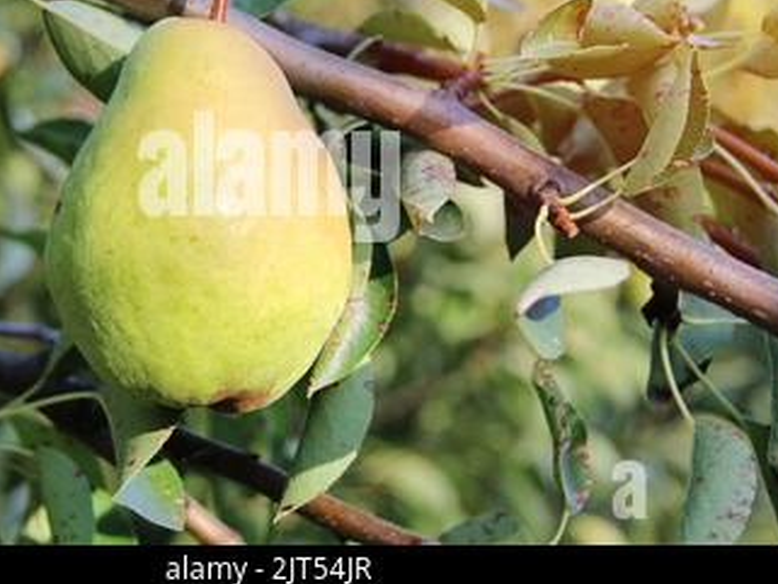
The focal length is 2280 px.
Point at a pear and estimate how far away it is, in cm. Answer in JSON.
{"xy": [202, 228], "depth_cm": 51.0}
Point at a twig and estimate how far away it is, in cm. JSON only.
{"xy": [95, 432], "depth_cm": 67.5}
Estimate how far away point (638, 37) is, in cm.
56.3
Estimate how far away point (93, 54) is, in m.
0.59
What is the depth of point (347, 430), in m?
0.58
